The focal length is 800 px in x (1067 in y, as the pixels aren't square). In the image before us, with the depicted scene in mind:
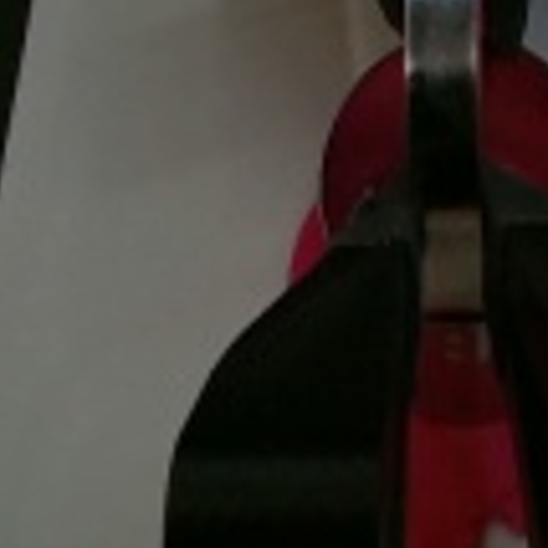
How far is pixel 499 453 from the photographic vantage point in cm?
17.1

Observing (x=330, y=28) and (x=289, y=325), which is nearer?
(x=289, y=325)

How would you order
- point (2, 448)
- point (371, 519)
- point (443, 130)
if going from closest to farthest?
point (371, 519), point (443, 130), point (2, 448)

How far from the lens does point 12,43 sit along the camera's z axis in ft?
0.94

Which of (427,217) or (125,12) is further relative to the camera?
(125,12)

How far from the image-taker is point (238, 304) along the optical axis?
211 millimetres

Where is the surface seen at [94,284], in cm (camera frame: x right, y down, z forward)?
(-4.7, 0.1, 22.9)

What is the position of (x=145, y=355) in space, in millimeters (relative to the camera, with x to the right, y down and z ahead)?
(-31, 15, 213)

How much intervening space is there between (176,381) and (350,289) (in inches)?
4.42

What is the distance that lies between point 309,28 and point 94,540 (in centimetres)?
12.4

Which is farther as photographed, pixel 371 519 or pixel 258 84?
pixel 258 84

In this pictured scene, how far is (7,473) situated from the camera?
0.21 metres

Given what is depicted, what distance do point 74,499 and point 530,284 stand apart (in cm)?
13.5

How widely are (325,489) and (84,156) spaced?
19.2 centimetres

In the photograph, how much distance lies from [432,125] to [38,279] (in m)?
0.15

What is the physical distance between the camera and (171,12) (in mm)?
270

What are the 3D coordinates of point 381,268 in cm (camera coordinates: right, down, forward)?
(1.4, -0.1, 10.6)

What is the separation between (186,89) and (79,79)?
40mm

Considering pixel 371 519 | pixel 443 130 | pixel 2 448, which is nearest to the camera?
pixel 371 519

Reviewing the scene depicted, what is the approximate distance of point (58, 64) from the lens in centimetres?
27.5

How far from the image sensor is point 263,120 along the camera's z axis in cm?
23.6

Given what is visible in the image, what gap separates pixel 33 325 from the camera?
0.753ft

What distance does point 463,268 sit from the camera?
0.12 m
